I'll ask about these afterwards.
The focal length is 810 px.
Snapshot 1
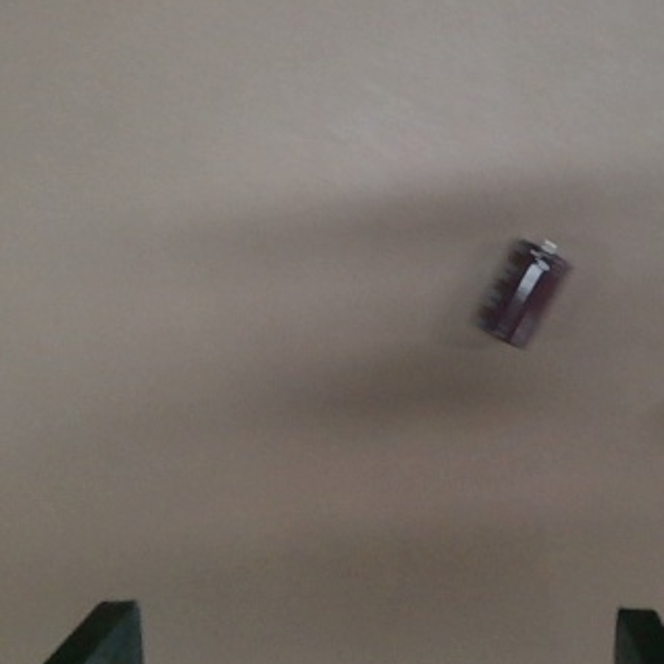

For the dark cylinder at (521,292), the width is 1.3 inches.
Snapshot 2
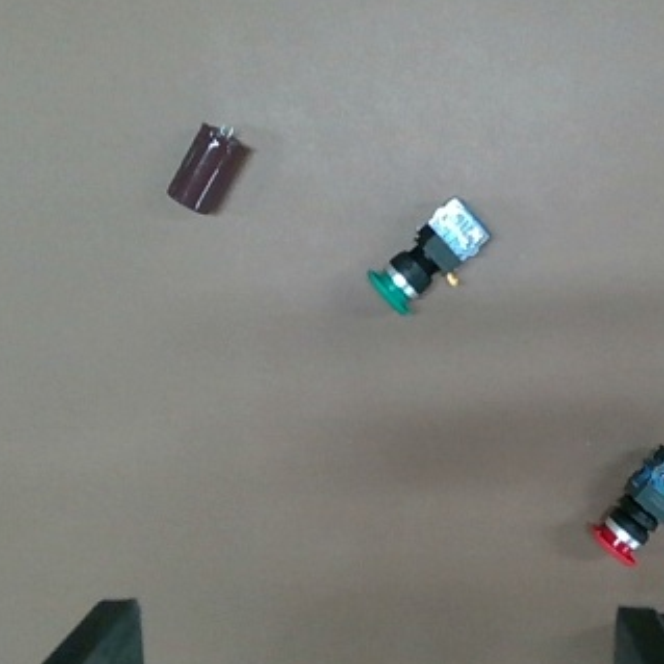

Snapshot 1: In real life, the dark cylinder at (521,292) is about 2.2 inches long.
